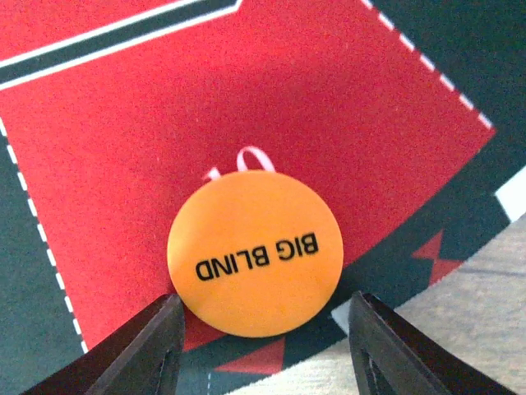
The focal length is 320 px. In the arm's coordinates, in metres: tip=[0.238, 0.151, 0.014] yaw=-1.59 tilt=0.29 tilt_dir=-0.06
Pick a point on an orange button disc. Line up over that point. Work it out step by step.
Orange button disc: at (256, 251)
Spot straight below the gripper: (266, 313)
Gap right in the image ≈ -0.003 m
Gap up in the image ≈ 0.021 m
Image right, in the arm's axes = (cos(yaw), sin(yaw)) = (cos(-1.59), sin(-1.59)) = (-0.019, -1.000)
Image up, in the arm's axes = (-sin(yaw), cos(yaw)) = (1.000, -0.019)
Move = gap right * image right + gap up * image up = -0.003 * (-0.019, -1.000) + 0.021 * (1.000, -0.019) = (0.021, 0.003) m
Target = tip + move = (0.238, 0.151) + (0.021, 0.003) = (0.259, 0.154) m
Length of the move = sqrt(0.021^2 + 0.003^2) = 0.021 m
Lined up to begin with (within 0.02 m)? 0.021 >= 0.02, so no
